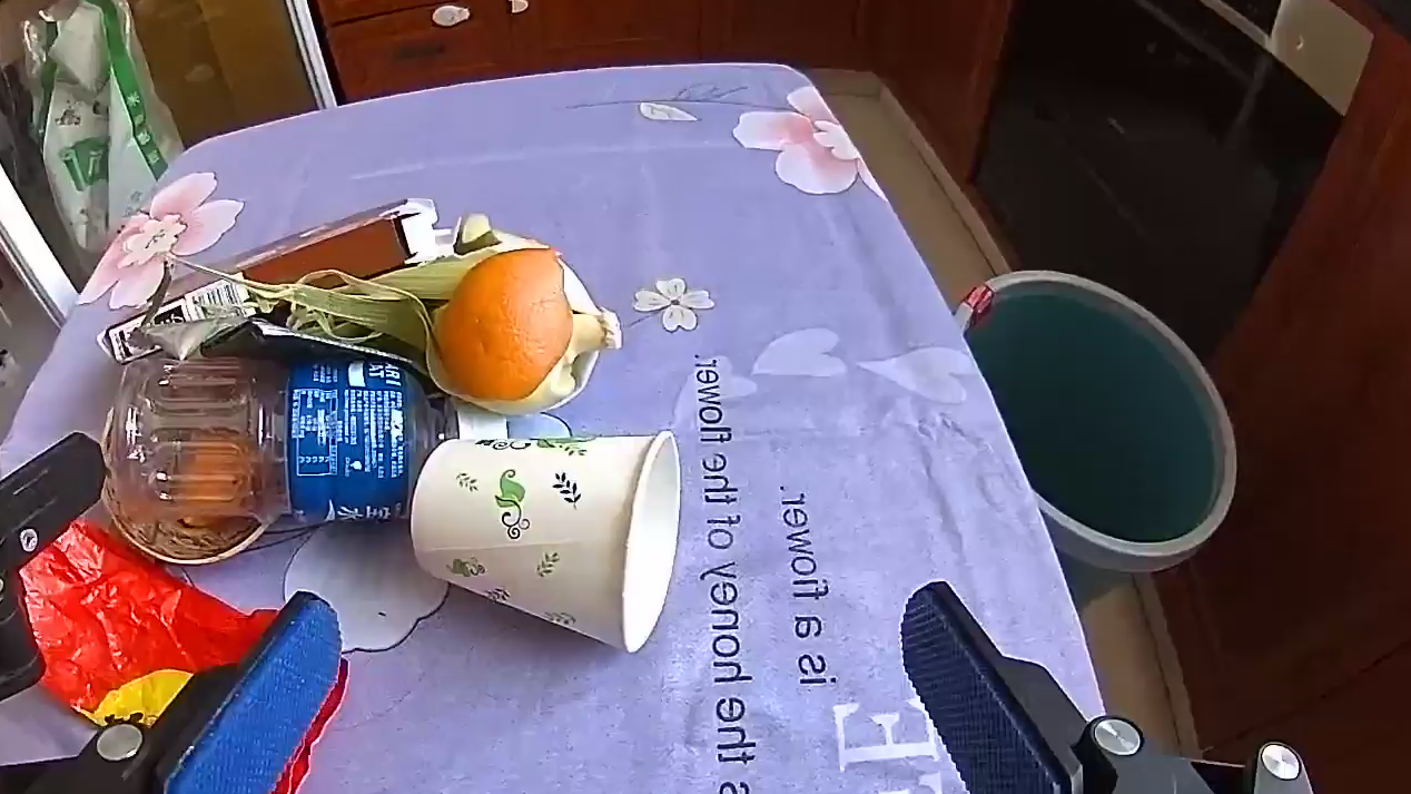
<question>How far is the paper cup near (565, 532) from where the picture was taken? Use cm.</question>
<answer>20.9</answer>
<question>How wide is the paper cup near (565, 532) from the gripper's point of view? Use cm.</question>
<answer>5.9</answer>
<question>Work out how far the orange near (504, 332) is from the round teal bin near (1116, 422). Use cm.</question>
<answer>50.0</answer>
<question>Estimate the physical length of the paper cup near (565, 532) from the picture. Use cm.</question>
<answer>9.8</answer>
